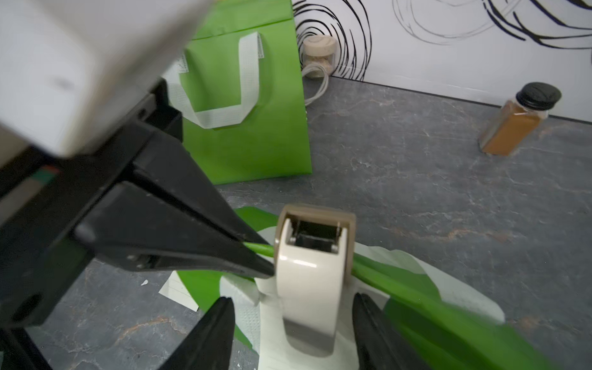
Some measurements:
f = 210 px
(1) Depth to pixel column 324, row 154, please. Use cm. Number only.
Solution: 42.8
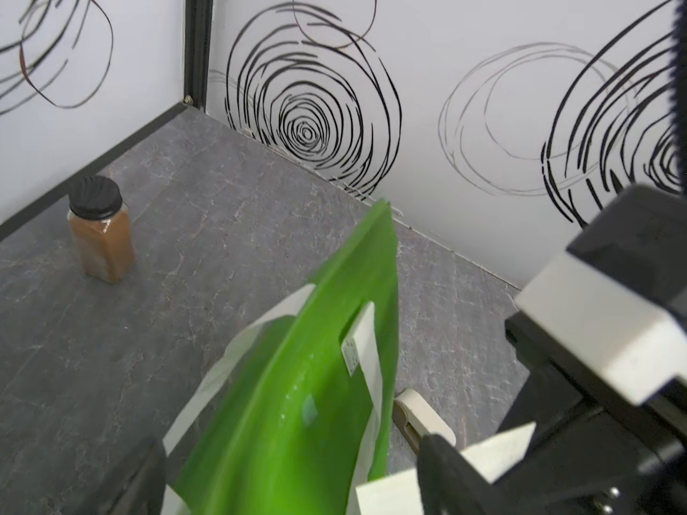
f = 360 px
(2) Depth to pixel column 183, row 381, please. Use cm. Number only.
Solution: 33.5
